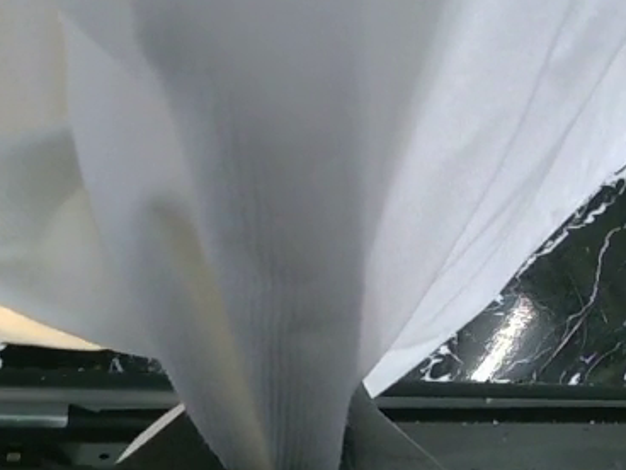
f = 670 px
- If I'm looking through this camera, how far away is the spot at 478,416? In mm, please.
- 460 millimeters
- What is the Euclidean distance between the spot at 575,453 and the spot at 55,436? In mm, please.
- 389 millimeters
- Depth reading at the spot at 55,436? In mm, please.
- 382 millimeters
- What's the depth to the spot at 575,453? In mm, please.
- 517 millimeters
- Along the viewing direction, how far away is the spot at 519,450? In mm, please.
- 496 millimeters
- What depth would a depth sensor at the camera report for the spot at 398,411? In mm, please.
- 437 millimeters
- Checking: how far is the spot at 597,389 from the spot at 519,450? In mm, please.
- 77 millimeters
- Judging from the image, how far is the spot at 478,416 from the spot at 164,445? In mm, please.
- 410 millimeters
